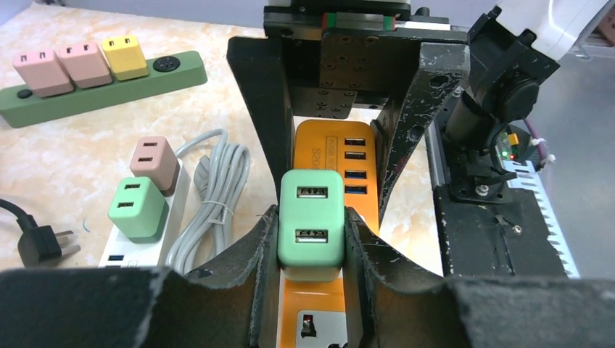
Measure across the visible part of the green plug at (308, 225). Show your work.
True span ≈ 2.5 cm
Edges: (278, 225), (343, 225)
Span in pixels = 343 - 278 = 65 px
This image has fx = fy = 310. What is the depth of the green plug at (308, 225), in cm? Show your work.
Depth = focal length · true span / span in pixels = 310 · 2.5 / 65 = 11.9 cm
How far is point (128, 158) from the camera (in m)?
0.368
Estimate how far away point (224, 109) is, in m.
0.430
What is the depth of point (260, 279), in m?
0.077
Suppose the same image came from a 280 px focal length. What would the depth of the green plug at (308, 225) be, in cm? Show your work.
Depth = focal length · true span / span in pixels = 280 · 2.5 / 65 = 10.8 cm
